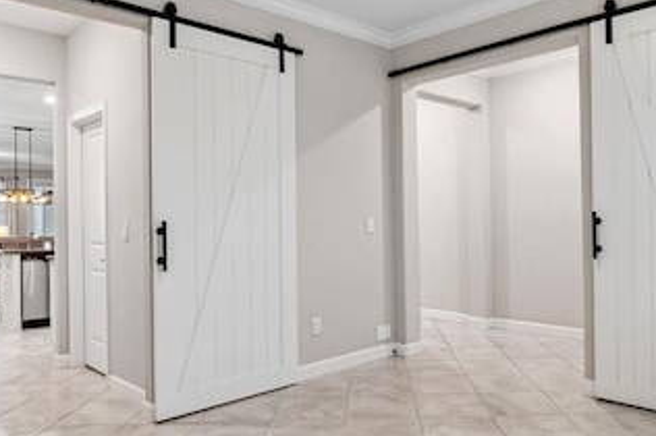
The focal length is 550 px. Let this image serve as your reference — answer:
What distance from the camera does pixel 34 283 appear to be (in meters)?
6.92

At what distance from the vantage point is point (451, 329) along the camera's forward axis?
6.20 metres

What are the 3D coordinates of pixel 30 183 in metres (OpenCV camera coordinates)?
(-7.16, -0.82, 14.18)

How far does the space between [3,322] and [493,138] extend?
635 cm

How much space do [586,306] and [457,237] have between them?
9.94 ft

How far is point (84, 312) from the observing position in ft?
16.4

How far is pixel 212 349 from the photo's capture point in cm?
381

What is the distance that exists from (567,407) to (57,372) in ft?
13.4

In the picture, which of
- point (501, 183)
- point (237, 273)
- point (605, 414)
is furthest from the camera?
point (501, 183)

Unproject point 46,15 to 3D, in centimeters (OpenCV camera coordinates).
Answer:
(-219, -159, 459)

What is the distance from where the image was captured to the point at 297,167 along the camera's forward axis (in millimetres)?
4381

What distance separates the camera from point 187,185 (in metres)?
3.73

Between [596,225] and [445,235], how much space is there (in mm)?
3299

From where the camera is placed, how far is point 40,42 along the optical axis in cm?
502

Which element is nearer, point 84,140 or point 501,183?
point 84,140

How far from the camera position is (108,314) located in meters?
4.46

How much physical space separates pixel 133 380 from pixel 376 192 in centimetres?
244

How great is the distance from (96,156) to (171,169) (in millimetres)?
1516

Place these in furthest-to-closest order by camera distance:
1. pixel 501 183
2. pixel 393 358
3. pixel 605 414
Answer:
pixel 501 183
pixel 393 358
pixel 605 414

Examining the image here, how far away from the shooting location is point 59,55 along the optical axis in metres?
5.11

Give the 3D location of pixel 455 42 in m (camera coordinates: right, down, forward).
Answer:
(1.07, -1.44, 4.50)

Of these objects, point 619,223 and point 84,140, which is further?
point 84,140
